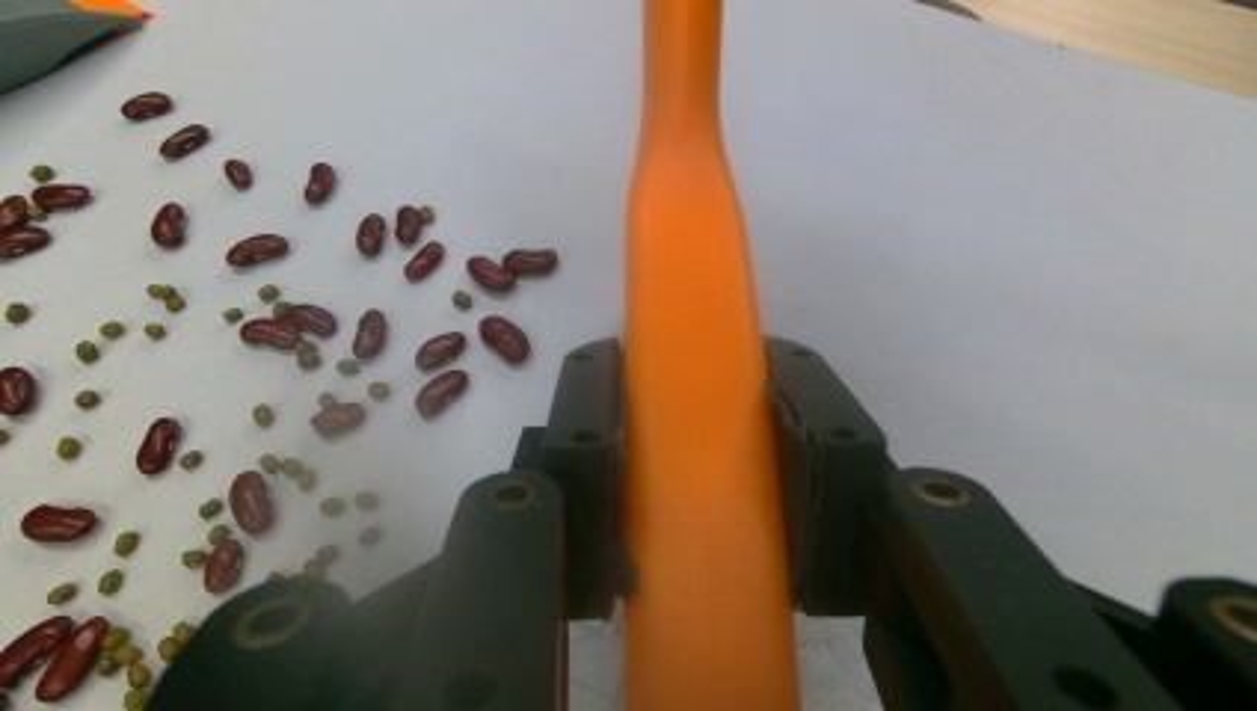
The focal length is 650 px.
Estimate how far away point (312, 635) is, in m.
0.055
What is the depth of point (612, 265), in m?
0.192
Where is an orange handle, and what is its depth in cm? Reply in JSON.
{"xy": [710, 629], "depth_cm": 7.5}
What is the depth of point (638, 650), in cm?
7.7
